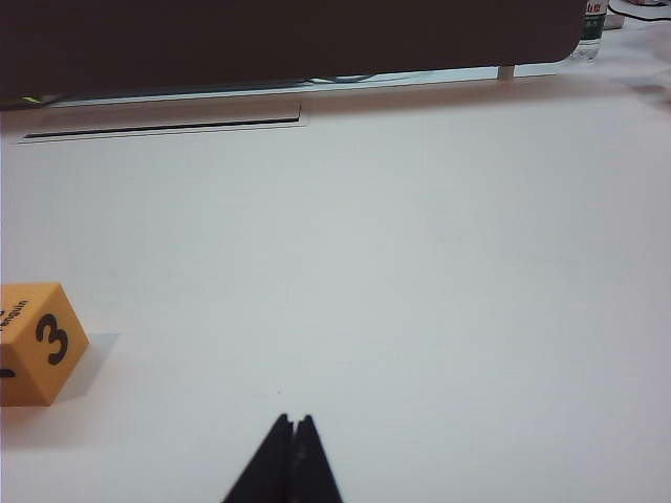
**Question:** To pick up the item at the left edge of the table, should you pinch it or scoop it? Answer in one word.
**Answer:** Pinch

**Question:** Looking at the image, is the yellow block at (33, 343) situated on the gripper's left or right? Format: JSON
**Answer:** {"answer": "left"}

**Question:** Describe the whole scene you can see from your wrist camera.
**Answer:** I see a mostly empty white tabletop with an orange block marked with black characters at the left edge. A wide dark panel runs across the top of the view, with part of a bottle and a dark cable near the top right corner. The dark tip of my gripper shows at the bottom.

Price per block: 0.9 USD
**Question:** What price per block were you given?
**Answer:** 0.9 USD

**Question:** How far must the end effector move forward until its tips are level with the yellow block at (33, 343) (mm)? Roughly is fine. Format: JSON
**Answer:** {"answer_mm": 126}

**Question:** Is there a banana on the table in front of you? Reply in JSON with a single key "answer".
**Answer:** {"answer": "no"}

